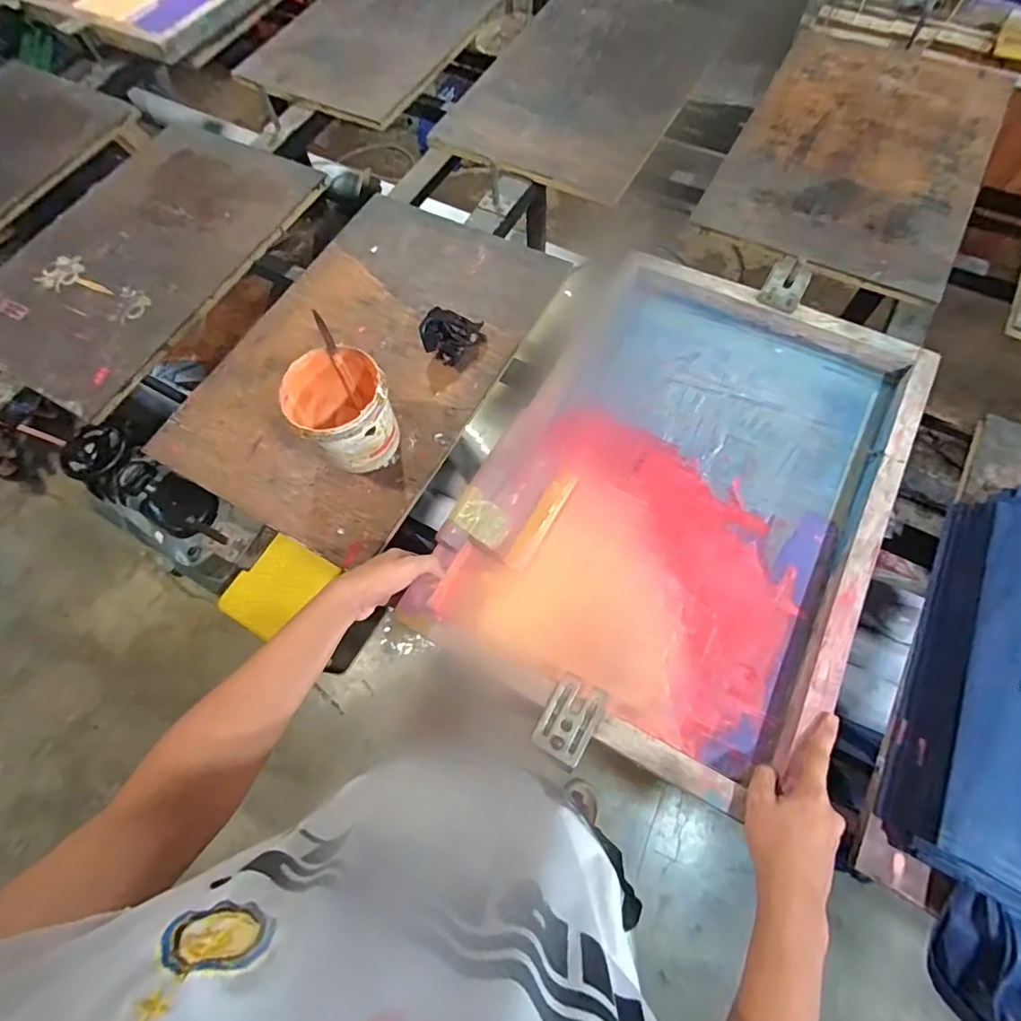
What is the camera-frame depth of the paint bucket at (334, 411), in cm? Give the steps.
Opposite edges: (349, 346), (349, 473)
Actual size across the view ≈ 16.5 cm
Size in pixels = 473 - 346 = 127 px
Focal length ≈ 520 px
Distance from the camera = focal length · actual size / size in pixels = 520 · 16.5 / 127 = 67.6 cm
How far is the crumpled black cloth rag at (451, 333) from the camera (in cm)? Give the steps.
Opposite edges: (422, 319), (482, 343)
Actual size across the view ≈ 9.5 cm
Size in pixels = √((482 - 422)² + (343 - 319)²) = 65 px
Distance from the camera = focal length · actual size / size in pixels = 520 · 9.5 / 65 = 76.0 cm
